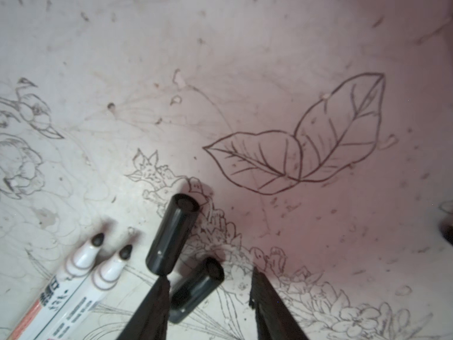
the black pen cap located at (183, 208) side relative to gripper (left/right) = left
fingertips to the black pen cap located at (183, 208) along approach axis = 6 millimeters
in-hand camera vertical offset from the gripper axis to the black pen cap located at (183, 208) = up by 38 millimeters
